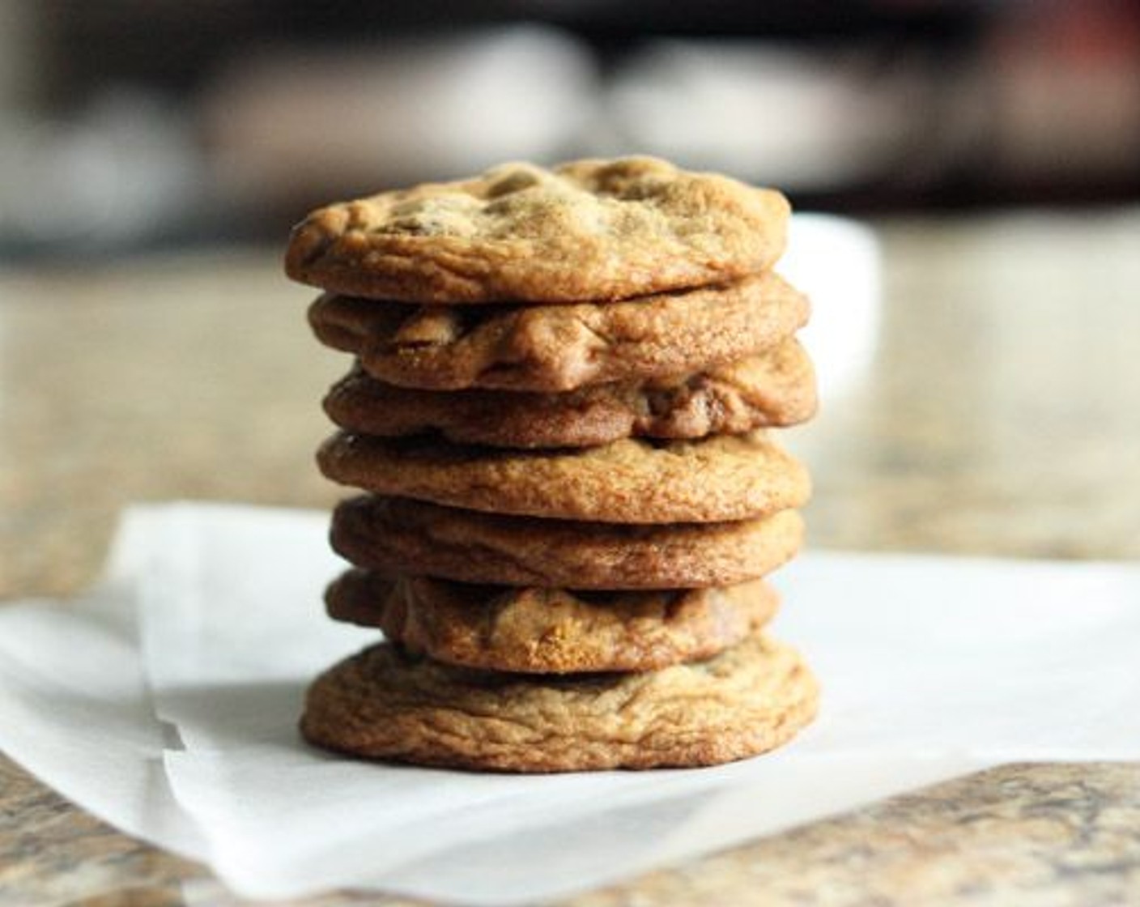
**Question:** What's the distance from my viewpoint to the stack of cookies?
**Answer:** The camera is 477 millimeters from the stack of cookies.

**Question:** What's the range from the camera to the top cookie seen at x=542, y=236?
**Answer:** The depth is 476 millimeters.

**Question:** what is distance of the chocolate chip cookie seen at x=561, y=713 to the camera
**Answer:** Close to 486 millimeters.

**Question:** What's the z-distance of the surface at x=416, y=700 from the camera?
**Answer:** It's about 495 millimeters away.

**Question:** I need the actual distance from the chocolate chip cookie seen at x=561, y=713 to the stack of cookies seen at x=560, y=468, not the on-screen one.
**Answer:** I'd say 40 millimeters.

